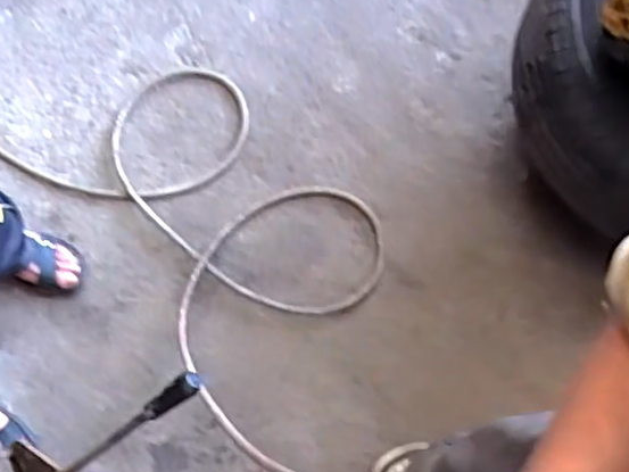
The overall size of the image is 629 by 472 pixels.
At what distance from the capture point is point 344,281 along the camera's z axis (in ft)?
4.54

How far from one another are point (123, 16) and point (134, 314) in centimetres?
60.4

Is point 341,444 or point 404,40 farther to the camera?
point 404,40

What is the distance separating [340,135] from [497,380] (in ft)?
1.82

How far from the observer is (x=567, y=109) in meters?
1.05

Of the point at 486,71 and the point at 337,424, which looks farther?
the point at 486,71

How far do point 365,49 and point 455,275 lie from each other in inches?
19.22

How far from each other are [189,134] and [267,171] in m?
0.17

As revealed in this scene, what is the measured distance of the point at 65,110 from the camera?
1416 millimetres

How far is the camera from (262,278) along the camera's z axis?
137.3 cm

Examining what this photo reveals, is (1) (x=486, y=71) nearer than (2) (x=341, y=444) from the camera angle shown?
No

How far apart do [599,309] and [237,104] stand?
31.33 inches

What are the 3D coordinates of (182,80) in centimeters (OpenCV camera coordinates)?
(-26.7, -31.3, 143.8)

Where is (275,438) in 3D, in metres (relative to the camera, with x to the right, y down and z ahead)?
(-0.072, 0.368, 1.299)

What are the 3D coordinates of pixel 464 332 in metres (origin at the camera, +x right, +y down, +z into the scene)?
(0.277, 0.183, 1.407)

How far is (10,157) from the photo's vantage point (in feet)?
4.57

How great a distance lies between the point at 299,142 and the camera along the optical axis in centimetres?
144.7

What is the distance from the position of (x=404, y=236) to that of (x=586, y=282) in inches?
13.98

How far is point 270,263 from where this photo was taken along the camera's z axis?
1383 mm

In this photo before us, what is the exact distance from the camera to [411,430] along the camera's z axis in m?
1.36

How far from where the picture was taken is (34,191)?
1.36 metres
